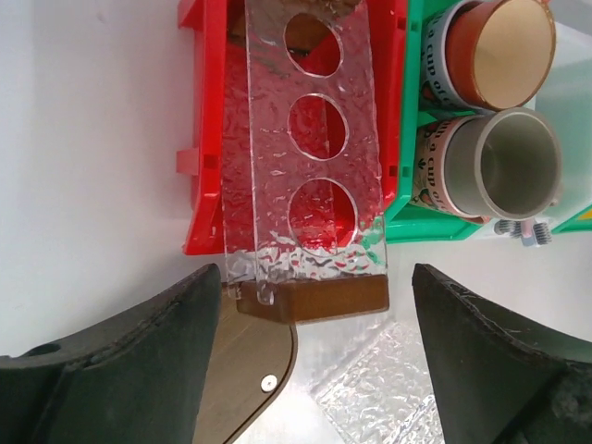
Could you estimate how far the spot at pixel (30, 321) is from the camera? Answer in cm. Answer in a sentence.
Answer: That's 23.6 centimetres.
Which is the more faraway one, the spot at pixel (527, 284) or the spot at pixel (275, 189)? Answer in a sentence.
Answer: The spot at pixel (527, 284) is the more distant one.
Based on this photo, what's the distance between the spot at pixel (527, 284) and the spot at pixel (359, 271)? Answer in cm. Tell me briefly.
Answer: Somewhere around 34.8 centimetres.
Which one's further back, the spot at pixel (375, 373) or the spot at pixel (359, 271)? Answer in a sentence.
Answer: The spot at pixel (375, 373) sits farther back.
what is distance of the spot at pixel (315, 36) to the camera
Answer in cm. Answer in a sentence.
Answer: I'd estimate 22.4 centimetres.
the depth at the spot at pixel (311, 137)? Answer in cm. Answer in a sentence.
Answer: Its depth is about 20.7 centimetres.
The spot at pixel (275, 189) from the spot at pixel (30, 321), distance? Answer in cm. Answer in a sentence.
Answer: It comes to 16.5 centimetres.
